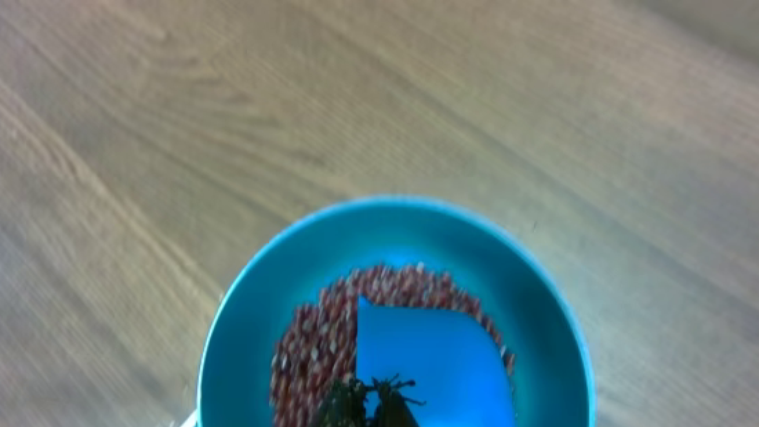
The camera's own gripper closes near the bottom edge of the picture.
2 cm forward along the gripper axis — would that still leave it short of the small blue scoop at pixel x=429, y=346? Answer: yes
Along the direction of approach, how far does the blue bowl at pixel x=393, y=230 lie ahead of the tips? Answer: 14.4 cm
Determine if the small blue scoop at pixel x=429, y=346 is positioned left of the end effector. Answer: no
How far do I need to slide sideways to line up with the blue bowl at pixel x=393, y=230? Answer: 0.9 cm right
